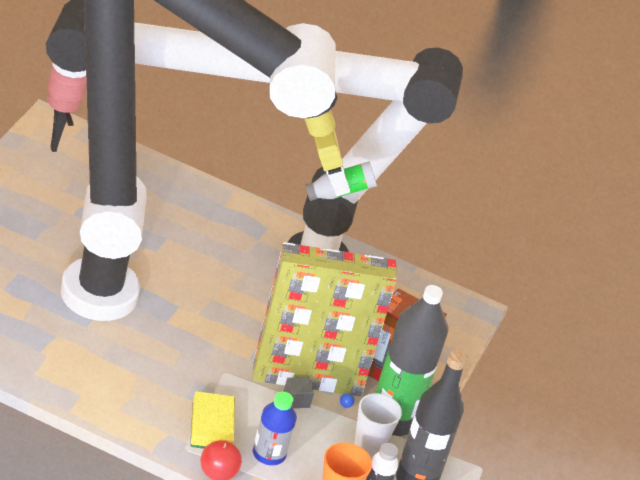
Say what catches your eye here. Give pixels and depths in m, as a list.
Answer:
- sponge (212, 419): 3.780 m
- bottle (353, 180): 3.788 m

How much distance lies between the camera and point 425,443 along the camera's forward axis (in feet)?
12.149

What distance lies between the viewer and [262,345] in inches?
151.70

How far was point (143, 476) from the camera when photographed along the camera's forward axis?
14.977ft

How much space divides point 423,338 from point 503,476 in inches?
44.23

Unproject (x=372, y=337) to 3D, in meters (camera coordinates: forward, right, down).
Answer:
(3.839, 0.091, 0.170)

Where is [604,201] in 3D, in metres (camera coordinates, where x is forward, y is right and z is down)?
(5.559, 0.718, -0.097)

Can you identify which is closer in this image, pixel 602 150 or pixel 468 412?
pixel 468 412

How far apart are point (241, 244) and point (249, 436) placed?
497mm

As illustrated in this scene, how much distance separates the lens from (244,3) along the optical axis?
3.559 m

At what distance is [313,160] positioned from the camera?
5450 millimetres

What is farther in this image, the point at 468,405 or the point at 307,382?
the point at 468,405

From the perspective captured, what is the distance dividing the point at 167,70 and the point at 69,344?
1823mm

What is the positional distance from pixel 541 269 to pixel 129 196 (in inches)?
68.56

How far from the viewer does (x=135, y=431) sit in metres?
3.765

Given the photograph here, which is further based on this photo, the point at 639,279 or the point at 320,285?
the point at 639,279

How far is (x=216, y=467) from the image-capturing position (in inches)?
144.63

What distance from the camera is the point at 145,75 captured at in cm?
557.1
